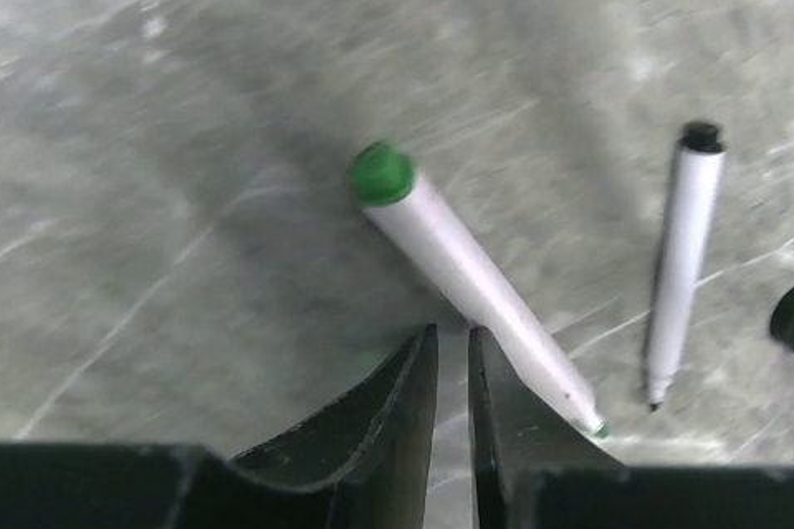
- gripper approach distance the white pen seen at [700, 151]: 3.6 cm
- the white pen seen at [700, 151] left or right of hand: right
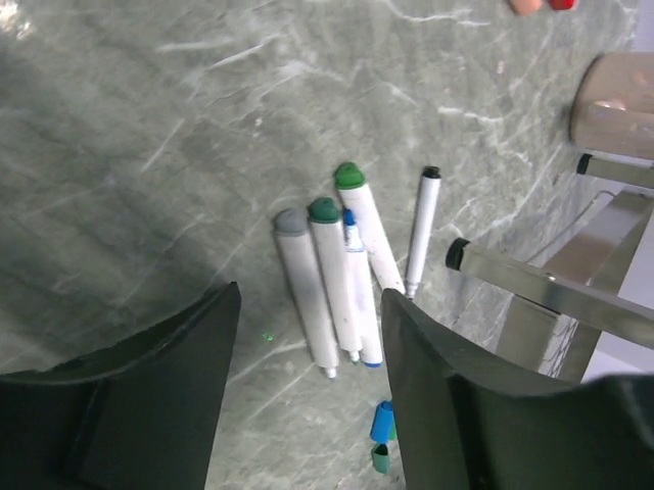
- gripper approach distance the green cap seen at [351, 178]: 5.0 cm
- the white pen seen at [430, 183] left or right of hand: right
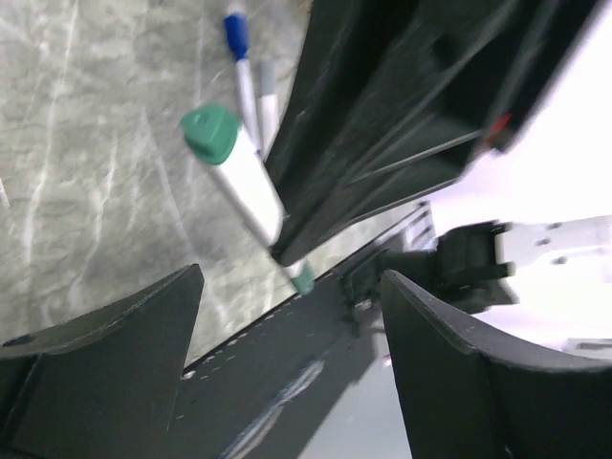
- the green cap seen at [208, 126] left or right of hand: left
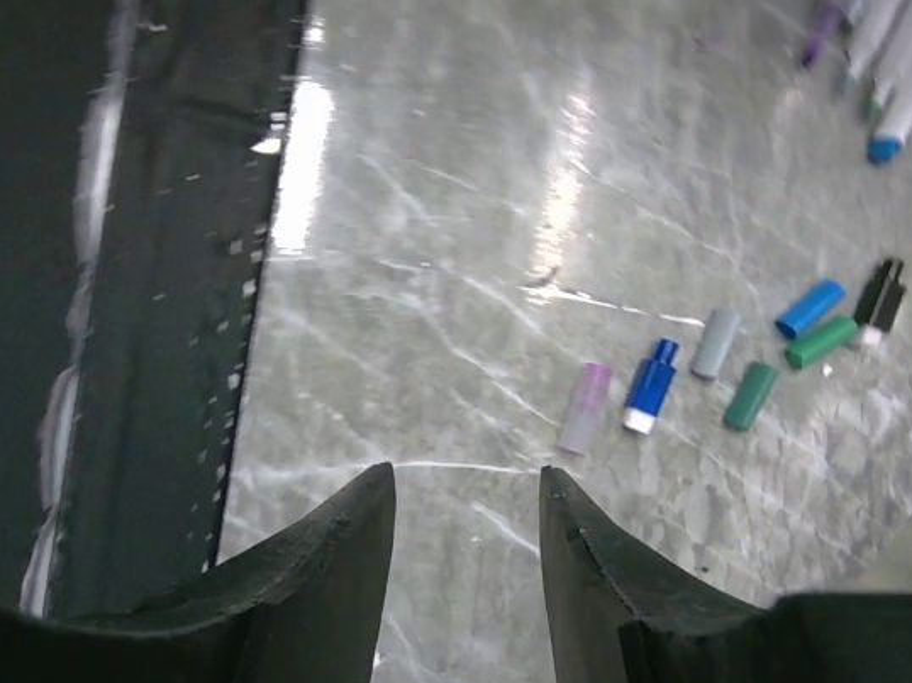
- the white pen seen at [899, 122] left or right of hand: right
